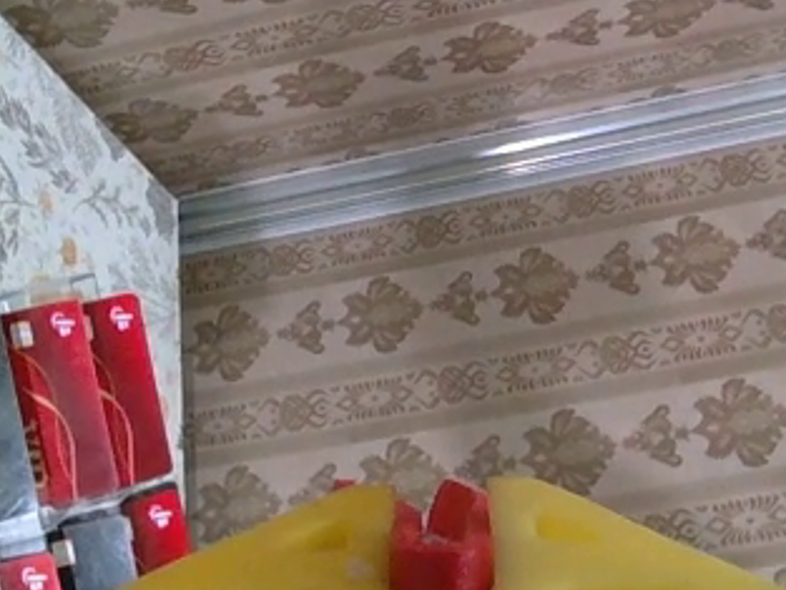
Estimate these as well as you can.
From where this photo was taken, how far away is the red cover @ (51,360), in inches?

16.6in.

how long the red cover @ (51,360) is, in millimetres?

85mm.

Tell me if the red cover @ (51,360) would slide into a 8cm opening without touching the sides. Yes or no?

Yes.

